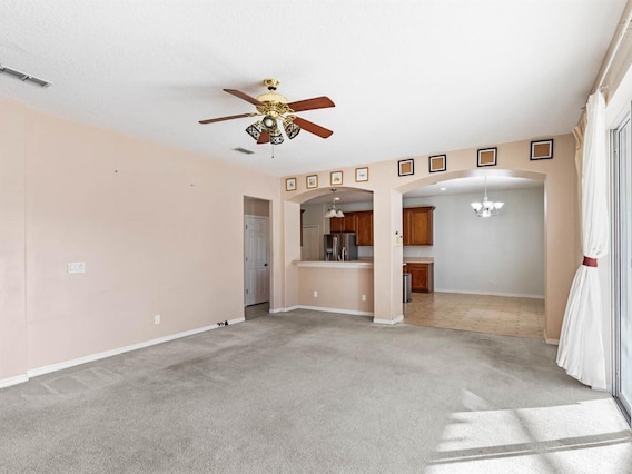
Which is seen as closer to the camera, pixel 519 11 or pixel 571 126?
pixel 519 11

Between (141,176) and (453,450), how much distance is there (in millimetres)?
4701

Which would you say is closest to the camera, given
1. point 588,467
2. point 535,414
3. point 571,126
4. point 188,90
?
point 588,467

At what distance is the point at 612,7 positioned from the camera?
2.11 metres

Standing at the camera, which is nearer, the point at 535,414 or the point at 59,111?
the point at 535,414

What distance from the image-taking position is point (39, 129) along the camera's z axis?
3.76 metres

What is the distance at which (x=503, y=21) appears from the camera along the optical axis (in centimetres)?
228

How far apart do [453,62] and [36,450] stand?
13.7ft

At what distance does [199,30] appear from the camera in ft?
7.72

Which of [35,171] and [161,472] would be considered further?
[35,171]

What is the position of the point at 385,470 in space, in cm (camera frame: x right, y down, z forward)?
(42, 142, 210)

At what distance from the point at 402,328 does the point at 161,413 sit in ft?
12.6

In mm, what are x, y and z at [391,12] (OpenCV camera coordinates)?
(476, -1421, 2181)

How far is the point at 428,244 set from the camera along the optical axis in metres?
9.67

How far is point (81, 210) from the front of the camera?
411 centimetres

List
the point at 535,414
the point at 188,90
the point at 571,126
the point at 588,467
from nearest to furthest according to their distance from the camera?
the point at 588,467 < the point at 535,414 < the point at 188,90 < the point at 571,126

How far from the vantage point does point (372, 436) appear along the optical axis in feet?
8.09

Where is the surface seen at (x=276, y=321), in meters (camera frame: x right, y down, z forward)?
(-0.72, 1.53, 6.31)

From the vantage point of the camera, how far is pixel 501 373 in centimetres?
363

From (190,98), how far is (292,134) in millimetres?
1094

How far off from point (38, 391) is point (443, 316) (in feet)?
19.7

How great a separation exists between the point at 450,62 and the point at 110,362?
475cm

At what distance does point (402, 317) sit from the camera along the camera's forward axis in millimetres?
6352
